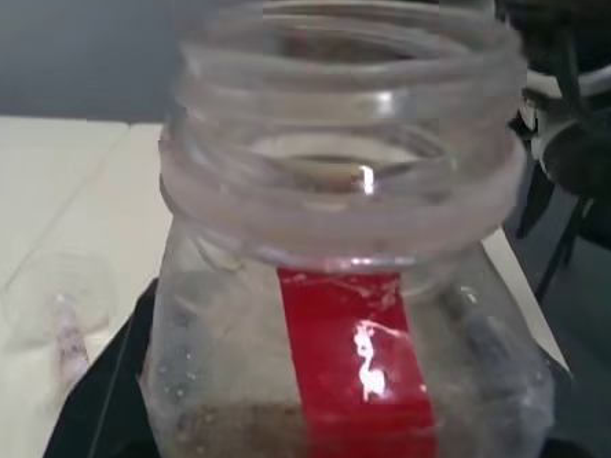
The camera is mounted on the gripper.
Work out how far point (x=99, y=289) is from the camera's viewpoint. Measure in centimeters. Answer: Roughly 37.7 cm.
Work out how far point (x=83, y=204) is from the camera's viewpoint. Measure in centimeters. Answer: Roughly 47.9 cm.
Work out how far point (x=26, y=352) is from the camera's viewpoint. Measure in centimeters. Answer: Roughly 32.7 cm.
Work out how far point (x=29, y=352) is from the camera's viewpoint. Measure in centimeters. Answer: Roughly 32.7 cm.
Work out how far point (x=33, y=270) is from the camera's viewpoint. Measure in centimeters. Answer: Roughly 39.2 cm.
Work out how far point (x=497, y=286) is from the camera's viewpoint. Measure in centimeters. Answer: Roughly 7.0 cm.
